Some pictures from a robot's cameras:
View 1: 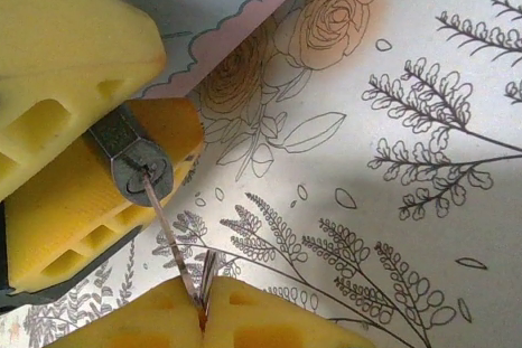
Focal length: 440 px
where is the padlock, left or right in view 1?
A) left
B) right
A
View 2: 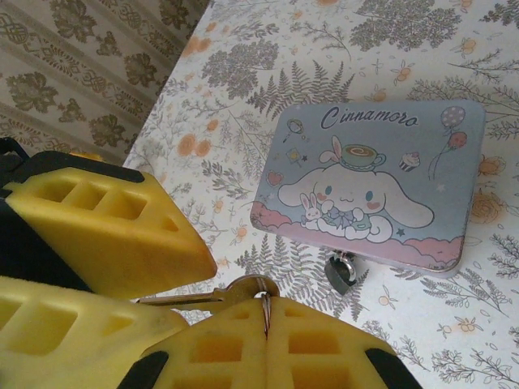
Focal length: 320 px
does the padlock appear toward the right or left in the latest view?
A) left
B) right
B
